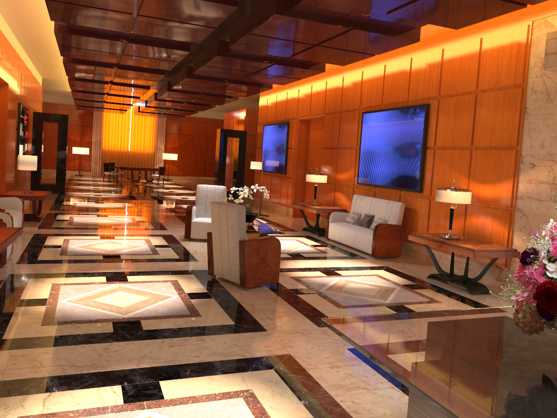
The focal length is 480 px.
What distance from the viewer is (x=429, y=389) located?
1.64 meters

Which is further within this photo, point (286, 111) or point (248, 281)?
point (286, 111)

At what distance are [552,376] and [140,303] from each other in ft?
12.4

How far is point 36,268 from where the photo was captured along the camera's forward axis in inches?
229

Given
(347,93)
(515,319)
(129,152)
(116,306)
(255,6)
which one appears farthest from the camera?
(129,152)

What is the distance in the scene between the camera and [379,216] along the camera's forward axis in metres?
8.50

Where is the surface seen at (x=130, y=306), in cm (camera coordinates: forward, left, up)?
(463, 142, -112)

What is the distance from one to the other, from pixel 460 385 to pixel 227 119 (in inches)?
811

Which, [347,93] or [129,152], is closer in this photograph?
[347,93]

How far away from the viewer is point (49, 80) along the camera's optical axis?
2004 centimetres

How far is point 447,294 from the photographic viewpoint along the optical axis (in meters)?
5.90

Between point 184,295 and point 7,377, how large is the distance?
7.11ft

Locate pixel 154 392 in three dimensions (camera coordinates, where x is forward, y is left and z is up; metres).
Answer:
(3.01, 0.77, -1.26)

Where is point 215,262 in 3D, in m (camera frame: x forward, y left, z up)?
(5.82, 0.76, -0.88)

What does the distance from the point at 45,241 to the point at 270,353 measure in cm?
517

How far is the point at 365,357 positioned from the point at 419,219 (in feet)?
15.1

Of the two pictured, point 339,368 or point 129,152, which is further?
point 129,152

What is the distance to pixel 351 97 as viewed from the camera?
1021cm

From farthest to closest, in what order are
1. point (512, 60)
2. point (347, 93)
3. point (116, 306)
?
point (347, 93) > point (512, 60) > point (116, 306)

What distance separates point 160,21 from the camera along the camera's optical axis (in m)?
6.59

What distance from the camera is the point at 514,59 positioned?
6322 mm

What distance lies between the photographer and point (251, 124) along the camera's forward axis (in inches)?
764

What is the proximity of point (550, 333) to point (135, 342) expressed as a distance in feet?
9.43
